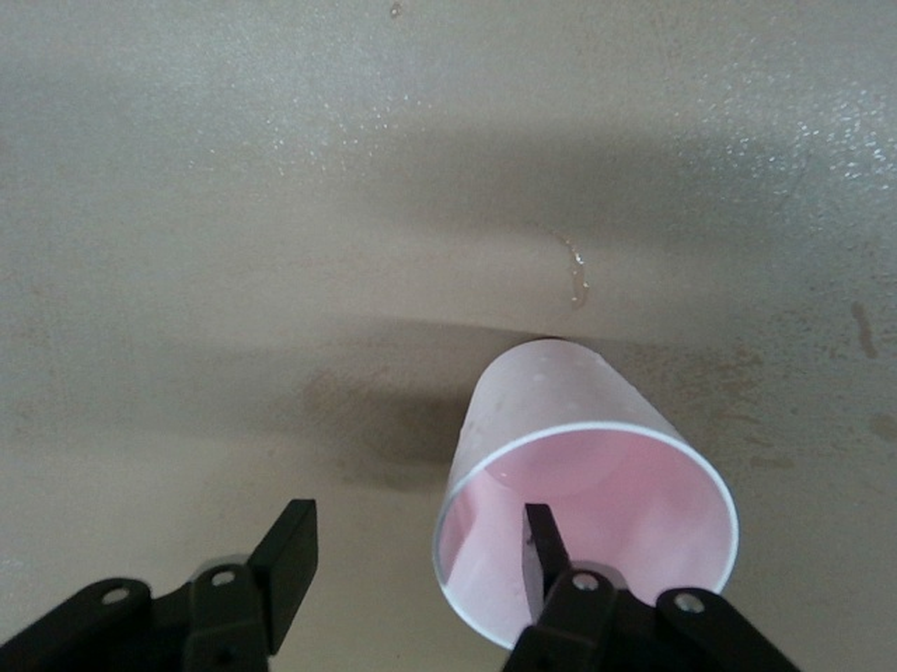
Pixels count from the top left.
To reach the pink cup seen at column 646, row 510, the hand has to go right.
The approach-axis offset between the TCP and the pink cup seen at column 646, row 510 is 1.0 centimetres.
